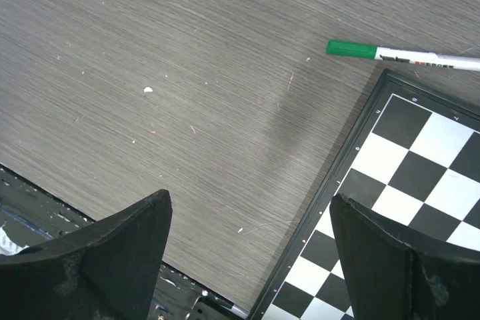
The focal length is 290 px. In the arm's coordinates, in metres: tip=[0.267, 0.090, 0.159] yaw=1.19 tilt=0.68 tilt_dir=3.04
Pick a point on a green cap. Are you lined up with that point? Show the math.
Green cap: pixel (352, 49)
Going straight down, the gripper lands at: (284, 149)
Gap right in the image ~ 0.058 m
Gap up in the image ~ 0.092 m
Image right, in the arm's axes = (cos(yaw), sin(yaw)) = (cos(1.19), sin(1.19)) = (0.372, 0.928)
Image up, in the arm's axes = (-sin(yaw), cos(yaw)) = (-0.928, 0.372)
Move = gap right * image right + gap up * image up = 0.058 * (0.372, 0.928) + 0.092 * (-0.928, 0.372) = (-0.064, 0.088) m
Target = tip + move = (0.267, 0.090) + (-0.064, 0.088) = (0.203, 0.178) m
Distance to move = sqrt((-0.064)**2 + 0.088**2) = 0.109 m
Lined up (within 0.02 m)? 0.109 >= 0.02, so no
